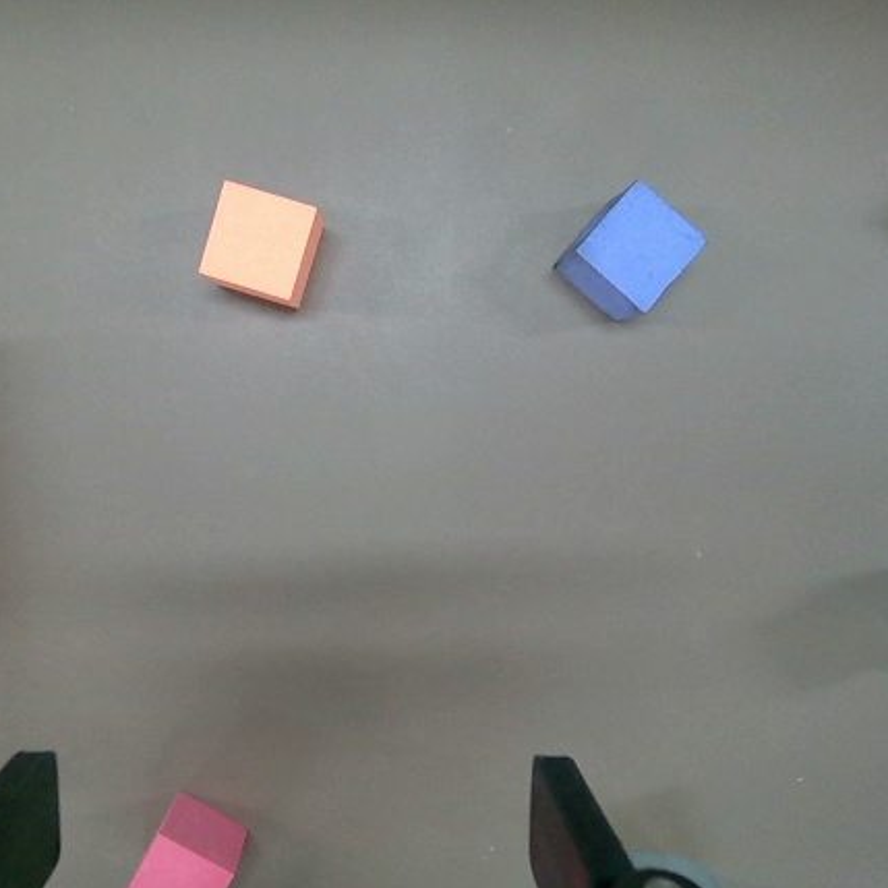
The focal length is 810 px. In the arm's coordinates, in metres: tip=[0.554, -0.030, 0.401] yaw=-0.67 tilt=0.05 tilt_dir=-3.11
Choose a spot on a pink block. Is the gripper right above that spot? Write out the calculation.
Pink block: at (187, 870)
Going straight down, the gripper lands at: (355, 489)
Offset right in the picture: about -0.116 m
Offset up in the picture: about -0.249 m
Picture right, in the arm's axes = (cos(yaw), sin(yaw)) = (cos(-0.67), sin(-0.67)) = (0.784, -0.621)
Picture up, in the arm's axes = (-sin(yaw), cos(yaw)) = (0.621, 0.784)
Move = offset right * picture right + offset up * picture up = -0.116 * (0.784, -0.621) + (-0.249) * (0.621, 0.784) = (-0.246, -0.123) m
Goal = tip + move = (0.554, -0.030) + (-0.246, -0.123) = (0.308, -0.153) m
Length of the move = sqrt((-0.246)^2 + (-0.123)^2) = 0.275 m
Lined up (within 0.02 m)? 0.275 >= 0.02, so no
